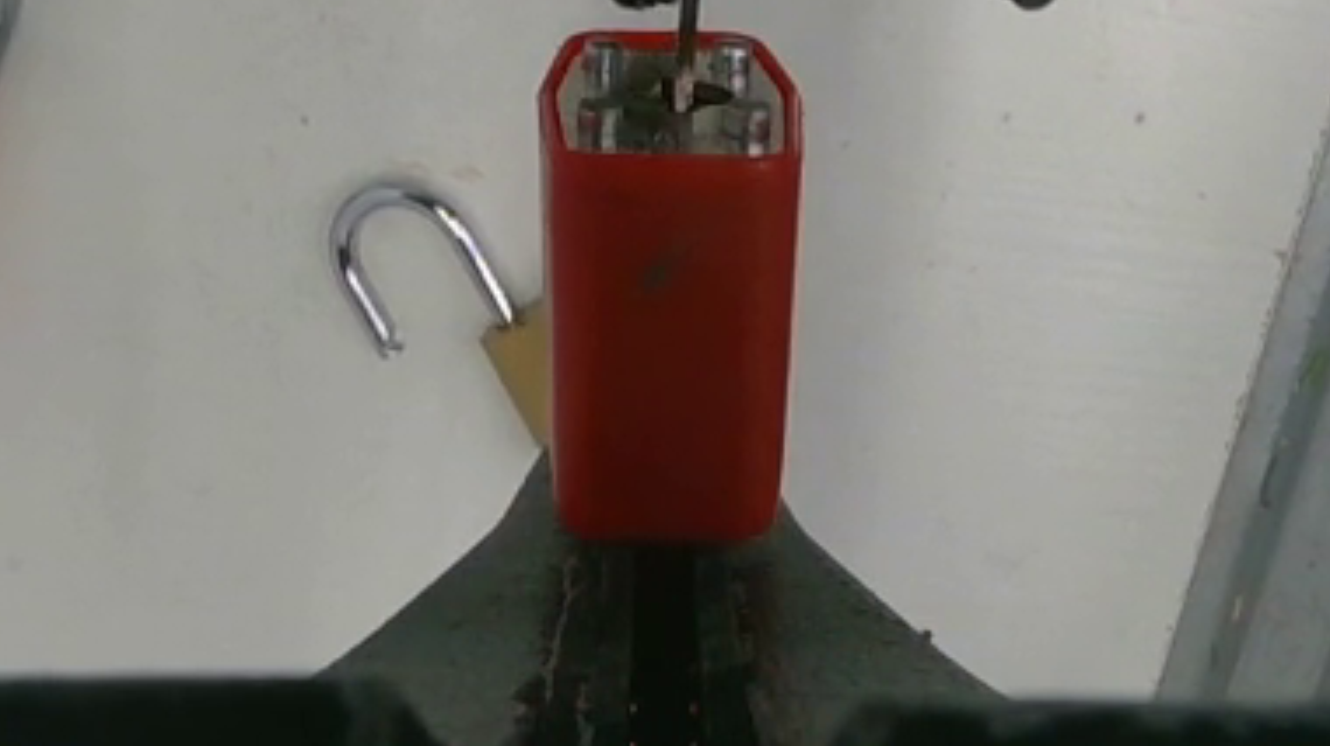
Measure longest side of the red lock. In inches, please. Best guess, 1.5 inches.
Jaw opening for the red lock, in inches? I'd say 0.7 inches.
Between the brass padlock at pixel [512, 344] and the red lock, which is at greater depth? the brass padlock
